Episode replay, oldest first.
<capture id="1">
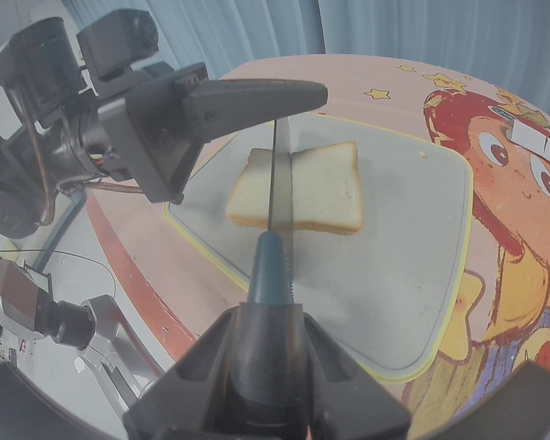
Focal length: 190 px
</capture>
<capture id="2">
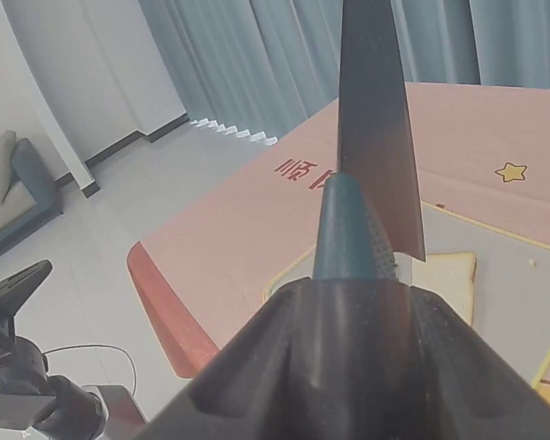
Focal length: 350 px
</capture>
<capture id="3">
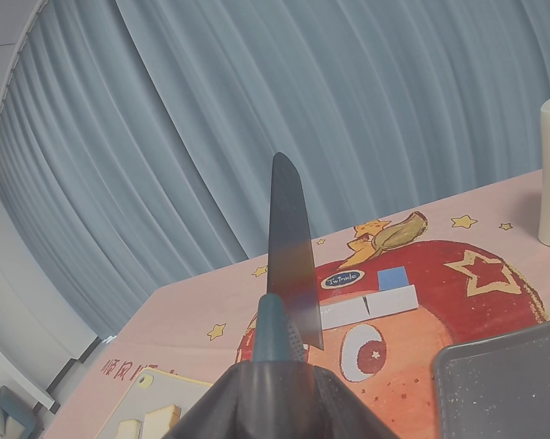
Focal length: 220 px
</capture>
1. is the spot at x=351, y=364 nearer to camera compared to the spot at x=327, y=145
yes
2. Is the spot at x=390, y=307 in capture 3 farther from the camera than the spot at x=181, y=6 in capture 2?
no
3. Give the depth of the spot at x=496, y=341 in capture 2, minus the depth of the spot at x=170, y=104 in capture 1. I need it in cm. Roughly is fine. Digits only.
17
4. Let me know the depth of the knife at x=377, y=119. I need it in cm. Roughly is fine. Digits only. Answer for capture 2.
11
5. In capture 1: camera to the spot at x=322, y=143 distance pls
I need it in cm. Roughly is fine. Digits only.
17
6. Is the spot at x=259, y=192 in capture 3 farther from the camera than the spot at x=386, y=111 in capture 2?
yes
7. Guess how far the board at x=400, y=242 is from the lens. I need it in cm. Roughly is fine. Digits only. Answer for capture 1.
11
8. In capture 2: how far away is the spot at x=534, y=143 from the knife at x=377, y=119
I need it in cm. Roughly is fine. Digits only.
38
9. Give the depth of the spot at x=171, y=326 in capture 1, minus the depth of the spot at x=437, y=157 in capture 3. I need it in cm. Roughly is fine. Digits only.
-64
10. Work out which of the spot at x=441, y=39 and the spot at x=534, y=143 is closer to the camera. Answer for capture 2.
spot at x=534, y=143
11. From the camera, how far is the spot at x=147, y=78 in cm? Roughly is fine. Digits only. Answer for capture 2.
324
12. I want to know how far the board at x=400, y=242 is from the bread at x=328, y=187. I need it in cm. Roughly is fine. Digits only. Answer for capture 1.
6
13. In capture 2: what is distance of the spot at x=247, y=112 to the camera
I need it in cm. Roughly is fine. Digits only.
246
